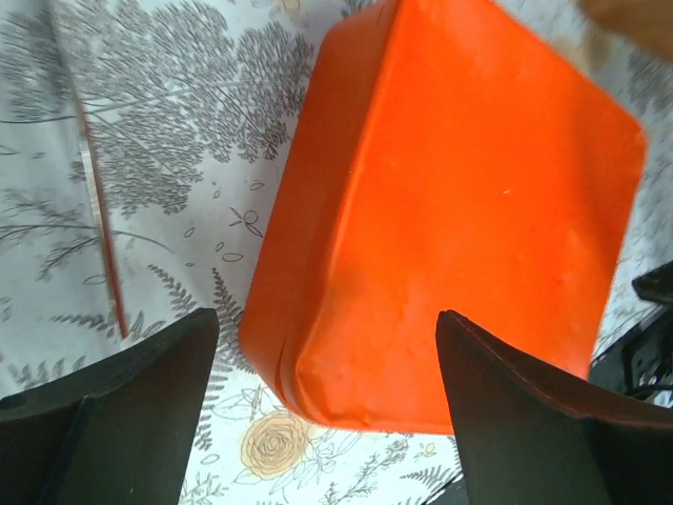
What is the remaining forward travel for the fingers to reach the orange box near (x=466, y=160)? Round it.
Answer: roughly 0.07 m
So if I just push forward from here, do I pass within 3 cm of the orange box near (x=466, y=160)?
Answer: no
